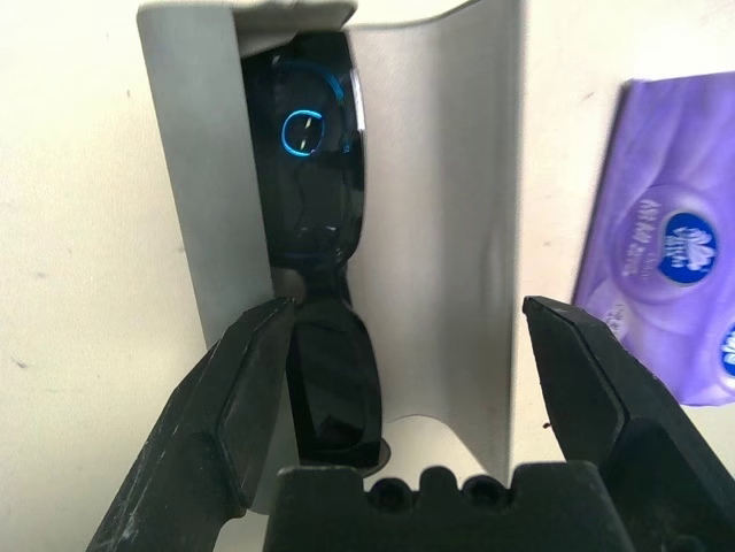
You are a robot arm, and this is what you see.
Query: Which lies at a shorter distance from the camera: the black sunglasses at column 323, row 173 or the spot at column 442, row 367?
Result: The nearer one is the black sunglasses at column 323, row 173.
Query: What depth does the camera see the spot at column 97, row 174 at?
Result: The depth is 125 mm.
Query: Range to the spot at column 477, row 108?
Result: It's roughly 133 mm from the lens.
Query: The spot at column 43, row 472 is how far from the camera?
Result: Roughly 143 mm from the viewpoint.
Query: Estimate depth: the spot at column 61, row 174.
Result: Maybe 122 mm.
